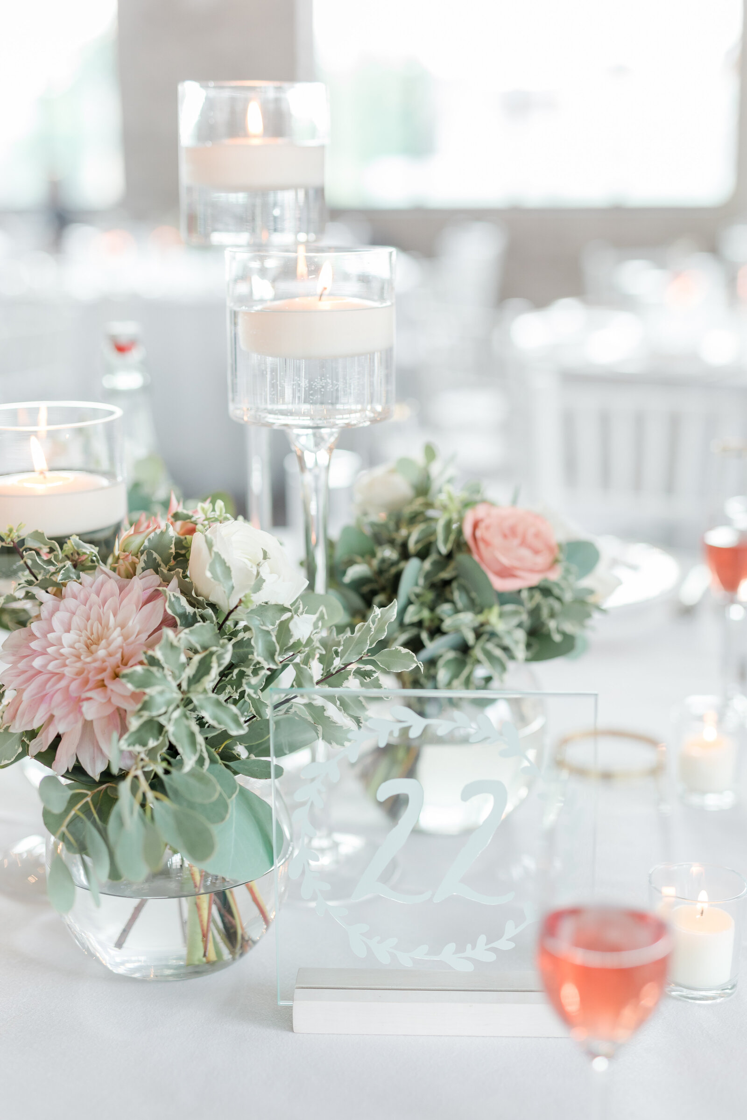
how long the white votive candle located at (317, 327) is?
A: 0.017m
B: 0.036m
C: 0.073m
D: 0.151m
C

Does the low floral arrangement with greenery located at (461, 575) measure wider than 0.08m across?
A: Yes
B: No
A

Seen from the camera, which is farther off, the white votive candle located at (317, 327) or the votive candle in glass holder located at (252, 161)?
A: the votive candle in glass holder
B: the white votive candle
A

